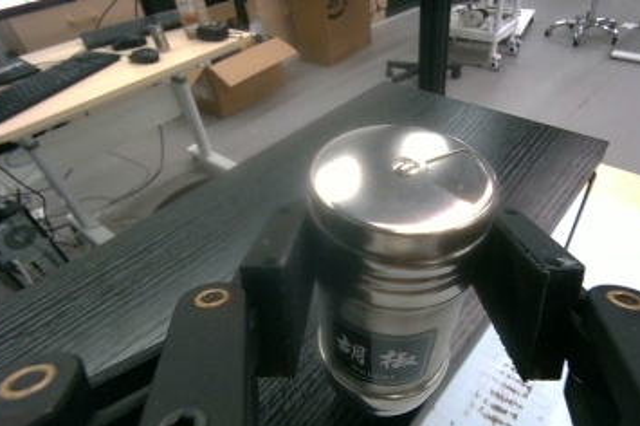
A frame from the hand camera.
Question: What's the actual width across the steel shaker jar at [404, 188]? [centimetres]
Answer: 3.1 cm

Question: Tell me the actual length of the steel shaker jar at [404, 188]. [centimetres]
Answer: 6.9 cm

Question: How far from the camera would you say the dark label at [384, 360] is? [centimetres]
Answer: 8.8 cm

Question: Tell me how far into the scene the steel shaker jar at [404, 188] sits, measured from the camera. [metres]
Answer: 0.074 m

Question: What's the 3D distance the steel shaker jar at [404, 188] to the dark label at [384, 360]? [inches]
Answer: 1.6 in

